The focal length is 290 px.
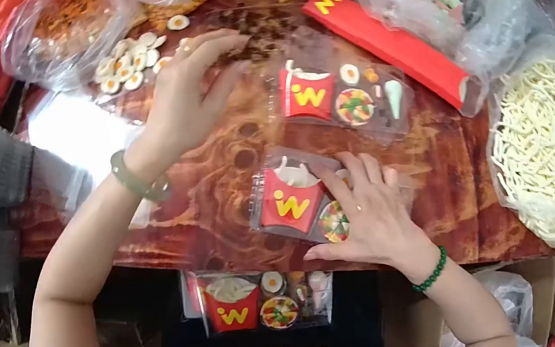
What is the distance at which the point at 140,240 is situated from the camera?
383mm

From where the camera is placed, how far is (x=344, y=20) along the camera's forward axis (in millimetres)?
418

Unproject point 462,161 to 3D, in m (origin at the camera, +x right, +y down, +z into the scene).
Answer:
(0.298, -0.031, 0.402)

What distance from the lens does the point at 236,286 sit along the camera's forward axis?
1.324 feet

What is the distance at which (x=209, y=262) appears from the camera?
14.74 inches

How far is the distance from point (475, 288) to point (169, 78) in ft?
1.30

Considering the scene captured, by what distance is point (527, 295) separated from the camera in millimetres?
494

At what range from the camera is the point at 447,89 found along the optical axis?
1.335 feet

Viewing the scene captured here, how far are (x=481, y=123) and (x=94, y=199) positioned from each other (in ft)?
1.85

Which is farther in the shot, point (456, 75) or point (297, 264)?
point (456, 75)

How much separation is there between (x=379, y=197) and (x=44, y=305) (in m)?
0.40

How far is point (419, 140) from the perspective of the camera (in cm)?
40.8

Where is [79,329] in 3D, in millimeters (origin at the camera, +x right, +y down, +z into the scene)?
(-205, 151, 215)

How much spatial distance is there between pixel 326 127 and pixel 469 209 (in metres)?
0.26

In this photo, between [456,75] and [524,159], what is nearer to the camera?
[524,159]

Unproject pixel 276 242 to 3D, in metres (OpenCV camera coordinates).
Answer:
(-0.001, 0.091, 0.378)

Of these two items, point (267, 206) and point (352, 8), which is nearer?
point (267, 206)

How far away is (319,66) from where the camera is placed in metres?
0.42

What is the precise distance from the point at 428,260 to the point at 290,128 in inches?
9.81

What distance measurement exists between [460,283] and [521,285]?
49.3 cm

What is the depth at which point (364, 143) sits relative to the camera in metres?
0.38
